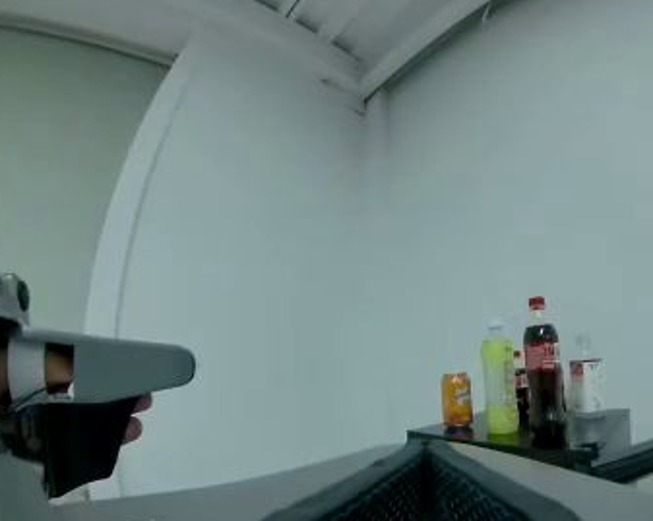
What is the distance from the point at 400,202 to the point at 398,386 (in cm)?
80.9

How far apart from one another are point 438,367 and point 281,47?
1718 mm

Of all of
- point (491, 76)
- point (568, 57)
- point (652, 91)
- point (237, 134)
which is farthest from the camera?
point (237, 134)

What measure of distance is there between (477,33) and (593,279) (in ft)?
4.335

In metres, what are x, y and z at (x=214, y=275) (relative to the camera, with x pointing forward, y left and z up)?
(1.087, 0.405, -0.050)

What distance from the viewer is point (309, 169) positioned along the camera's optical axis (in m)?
1.409

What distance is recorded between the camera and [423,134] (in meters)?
1.272

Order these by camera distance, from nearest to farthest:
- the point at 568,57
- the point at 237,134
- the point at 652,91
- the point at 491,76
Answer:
1. the point at 652,91
2. the point at 568,57
3. the point at 491,76
4. the point at 237,134

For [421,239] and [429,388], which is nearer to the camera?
[429,388]

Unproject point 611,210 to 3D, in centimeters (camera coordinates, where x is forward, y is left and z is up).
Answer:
(53.4, -73.2, 16.6)

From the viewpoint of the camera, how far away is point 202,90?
123.5 cm

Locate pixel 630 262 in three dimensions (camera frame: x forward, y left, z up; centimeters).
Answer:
(46.7, -73.3, 2.0)

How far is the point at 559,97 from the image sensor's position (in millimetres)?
730

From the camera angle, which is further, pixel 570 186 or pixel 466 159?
pixel 466 159

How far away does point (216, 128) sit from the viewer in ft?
4.050

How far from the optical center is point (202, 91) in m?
1.232

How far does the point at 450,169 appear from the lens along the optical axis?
3.568 ft

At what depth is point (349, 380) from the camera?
3.987ft

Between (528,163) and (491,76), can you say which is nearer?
(528,163)

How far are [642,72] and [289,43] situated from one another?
1557mm

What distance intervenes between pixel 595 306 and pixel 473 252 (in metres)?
0.445

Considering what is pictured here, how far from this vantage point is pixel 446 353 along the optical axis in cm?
91.2

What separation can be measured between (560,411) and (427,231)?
34.20 inches
